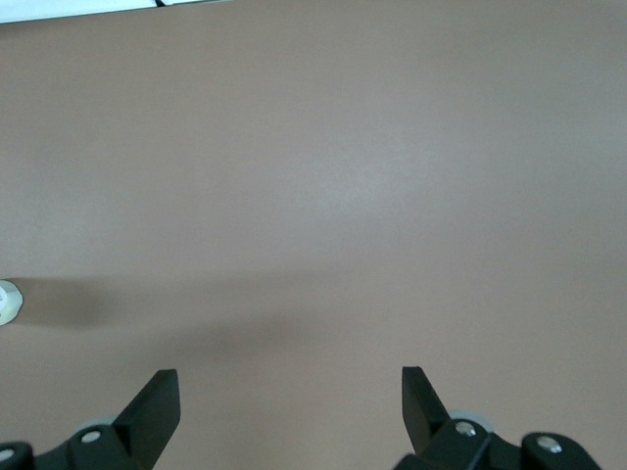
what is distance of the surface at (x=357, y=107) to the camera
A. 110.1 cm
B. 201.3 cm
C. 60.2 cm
C

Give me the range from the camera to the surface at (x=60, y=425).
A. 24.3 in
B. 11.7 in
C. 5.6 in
A

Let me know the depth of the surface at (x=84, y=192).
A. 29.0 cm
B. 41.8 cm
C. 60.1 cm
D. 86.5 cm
C

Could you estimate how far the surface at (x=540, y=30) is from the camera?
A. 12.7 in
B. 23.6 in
B

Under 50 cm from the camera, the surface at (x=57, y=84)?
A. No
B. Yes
A

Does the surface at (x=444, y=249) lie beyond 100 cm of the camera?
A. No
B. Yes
A

